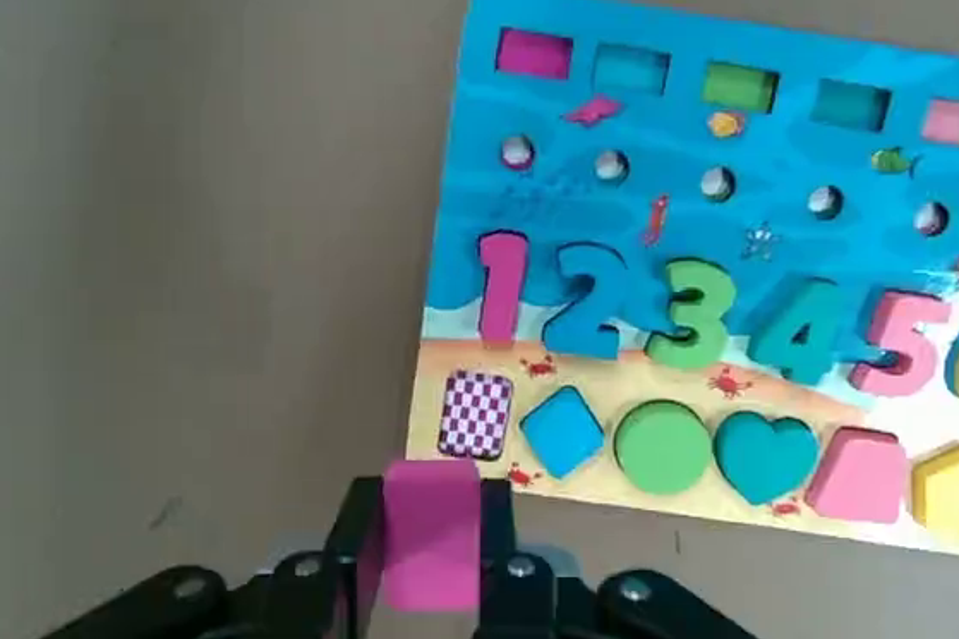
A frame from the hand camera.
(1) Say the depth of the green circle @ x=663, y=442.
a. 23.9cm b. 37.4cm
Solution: a. 23.9cm
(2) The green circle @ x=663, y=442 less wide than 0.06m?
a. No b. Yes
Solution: b. Yes
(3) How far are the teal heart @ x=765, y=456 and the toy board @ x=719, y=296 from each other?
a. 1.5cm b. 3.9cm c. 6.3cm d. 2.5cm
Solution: c. 6.3cm
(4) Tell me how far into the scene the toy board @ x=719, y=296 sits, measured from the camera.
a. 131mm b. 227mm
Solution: b. 227mm
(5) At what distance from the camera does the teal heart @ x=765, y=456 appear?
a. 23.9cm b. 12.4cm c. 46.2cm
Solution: a. 23.9cm
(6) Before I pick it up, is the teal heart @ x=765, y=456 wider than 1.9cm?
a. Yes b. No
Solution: a. Yes
